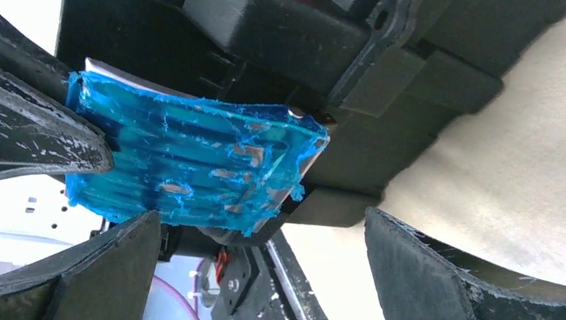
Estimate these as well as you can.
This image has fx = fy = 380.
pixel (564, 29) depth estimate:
18.4 cm
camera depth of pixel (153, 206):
13.6 cm
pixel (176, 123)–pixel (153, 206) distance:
3.8 cm
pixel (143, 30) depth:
13.2 cm
